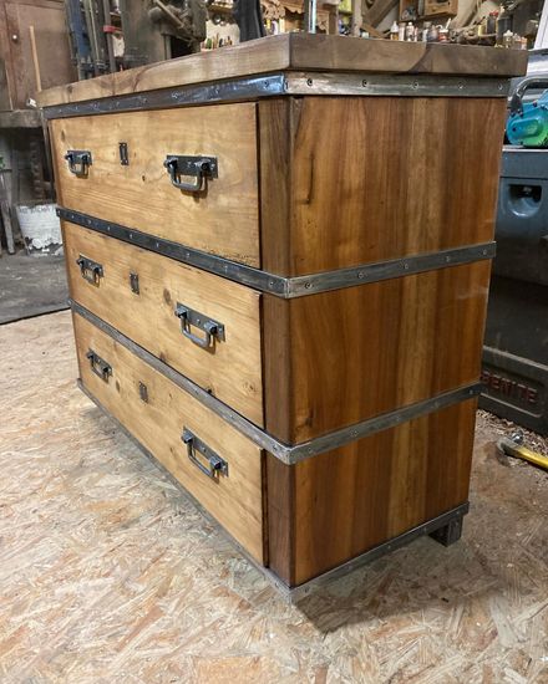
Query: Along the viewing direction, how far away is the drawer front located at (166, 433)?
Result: 177 cm
